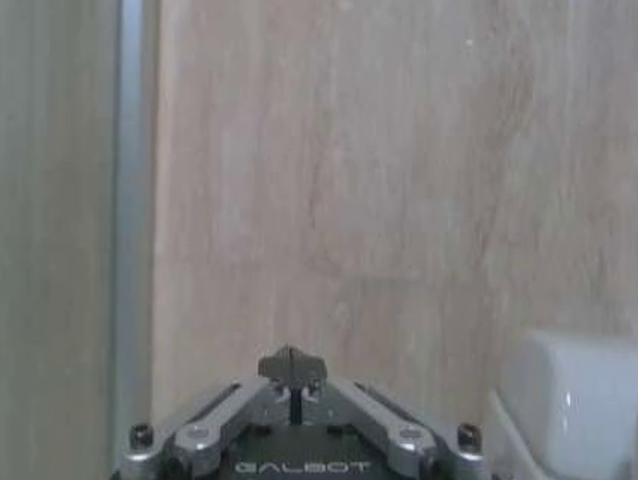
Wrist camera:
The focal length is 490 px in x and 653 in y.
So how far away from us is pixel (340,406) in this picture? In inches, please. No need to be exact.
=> about 6 inches
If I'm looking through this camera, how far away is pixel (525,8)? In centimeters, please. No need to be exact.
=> about 51 centimeters
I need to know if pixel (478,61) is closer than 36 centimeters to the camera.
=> nope
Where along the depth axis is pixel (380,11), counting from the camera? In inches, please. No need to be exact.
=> about 21 inches
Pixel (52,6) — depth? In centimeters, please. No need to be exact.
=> about 53 centimeters
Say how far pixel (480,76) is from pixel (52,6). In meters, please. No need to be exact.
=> about 0.48 meters
